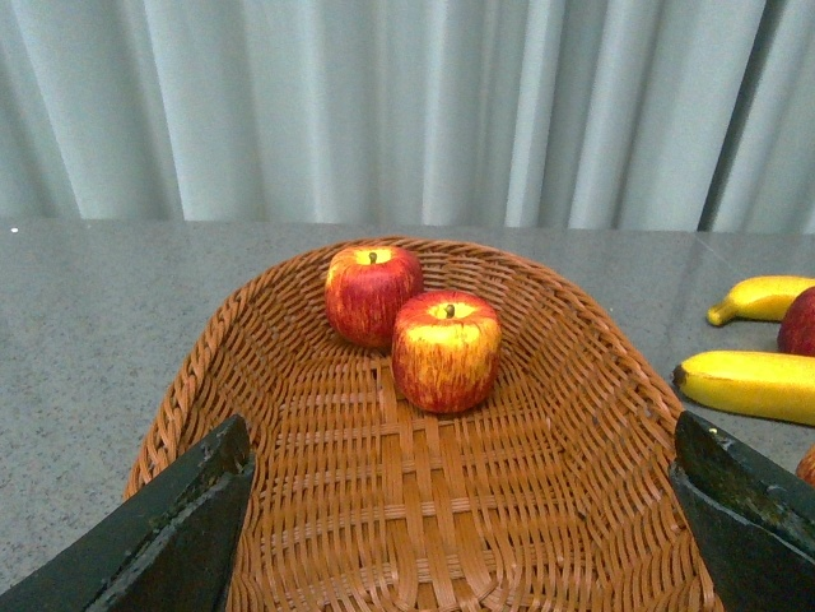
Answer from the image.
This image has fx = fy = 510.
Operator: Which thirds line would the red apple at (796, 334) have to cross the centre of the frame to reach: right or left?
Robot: left
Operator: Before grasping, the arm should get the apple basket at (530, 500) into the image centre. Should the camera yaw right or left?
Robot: right
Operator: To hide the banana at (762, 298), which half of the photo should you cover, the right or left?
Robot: right
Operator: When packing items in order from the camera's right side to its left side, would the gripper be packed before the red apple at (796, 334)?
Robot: no
